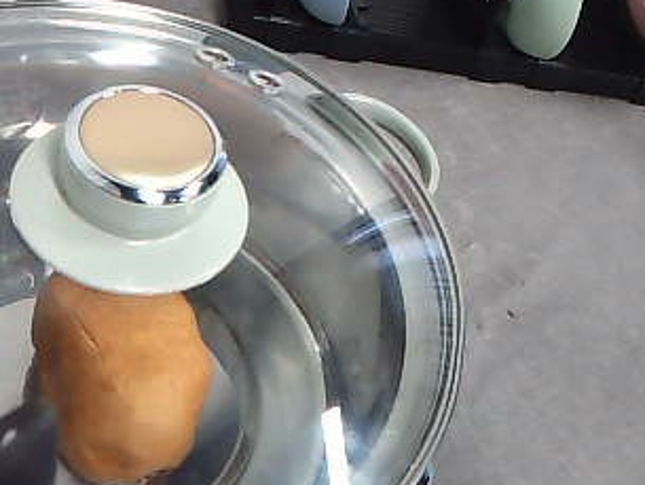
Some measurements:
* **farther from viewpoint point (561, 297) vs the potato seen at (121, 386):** Point (561, 297).
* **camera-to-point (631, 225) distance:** 24.6 inches.
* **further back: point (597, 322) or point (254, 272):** Point (597, 322).
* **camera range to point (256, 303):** 17.7 inches.
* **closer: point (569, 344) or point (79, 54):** Point (79, 54).
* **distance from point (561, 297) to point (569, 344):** 1.3 inches.
